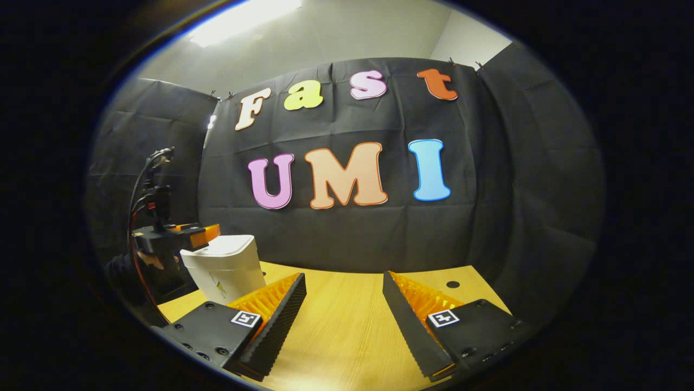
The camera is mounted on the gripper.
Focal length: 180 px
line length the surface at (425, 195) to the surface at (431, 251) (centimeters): 27.4
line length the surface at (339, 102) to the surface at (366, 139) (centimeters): 30.3
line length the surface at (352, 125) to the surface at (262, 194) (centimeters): 59.5
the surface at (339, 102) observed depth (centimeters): 75.1
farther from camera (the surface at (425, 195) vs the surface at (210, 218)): surface at (210, 218)
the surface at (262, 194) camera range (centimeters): 86.5
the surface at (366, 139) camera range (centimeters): 72.0
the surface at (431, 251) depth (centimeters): 69.1
